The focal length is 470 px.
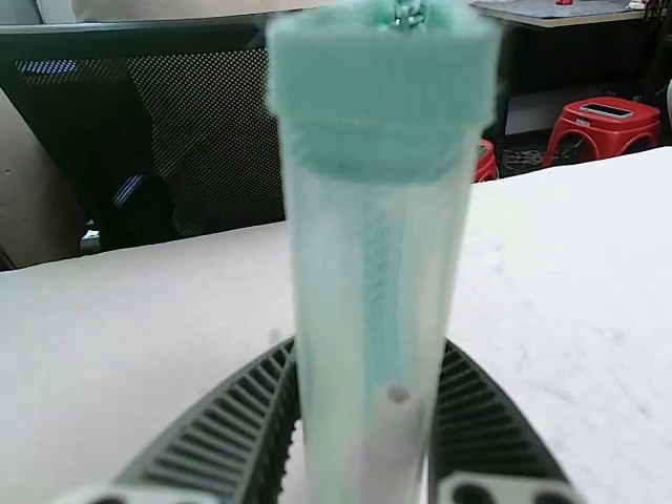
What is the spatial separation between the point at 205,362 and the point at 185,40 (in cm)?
31.6

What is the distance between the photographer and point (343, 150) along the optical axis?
0.076 metres

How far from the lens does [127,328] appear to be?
355 mm

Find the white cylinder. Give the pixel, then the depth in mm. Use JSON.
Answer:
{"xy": [382, 453], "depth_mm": 110}

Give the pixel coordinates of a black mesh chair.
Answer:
(200, 135)

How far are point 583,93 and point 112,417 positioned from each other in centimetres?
243.0

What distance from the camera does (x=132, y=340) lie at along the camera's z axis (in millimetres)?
341

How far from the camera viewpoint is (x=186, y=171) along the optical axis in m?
0.614

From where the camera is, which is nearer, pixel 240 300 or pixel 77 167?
pixel 240 300

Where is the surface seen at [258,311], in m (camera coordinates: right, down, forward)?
(-0.058, 0.040, 0.349)

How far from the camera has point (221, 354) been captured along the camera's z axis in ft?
1.039

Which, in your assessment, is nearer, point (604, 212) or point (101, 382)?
point (101, 382)

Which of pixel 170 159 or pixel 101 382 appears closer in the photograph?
pixel 101 382

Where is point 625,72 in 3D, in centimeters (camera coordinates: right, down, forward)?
(129.1, -82.4, 213.2)

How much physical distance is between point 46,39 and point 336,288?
0.462m

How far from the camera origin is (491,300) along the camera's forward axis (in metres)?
0.373

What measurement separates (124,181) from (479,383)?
2.005ft

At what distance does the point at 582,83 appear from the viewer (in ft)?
7.089

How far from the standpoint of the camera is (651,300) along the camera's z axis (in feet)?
1.166
